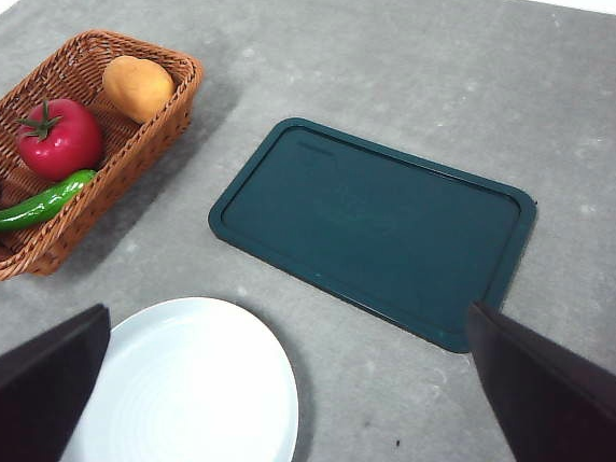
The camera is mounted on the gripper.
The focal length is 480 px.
the tomato located at x=59, y=138 forward separation from the jaw tips along the gripper's axis ... 367 millimetres.
claw alignment to the plate located at x=194, y=387 ... Left: 73 millimetres / down: 201 millimetres.
the tomato located at x=59, y=138 L/R of the jaws ... Left.
the tray located at x=371, y=225 ahead of fingertips along the gripper's axis ... 301 millimetres.
gripper approach offset of the plate located at x=194, y=387 ... 198 millimetres.
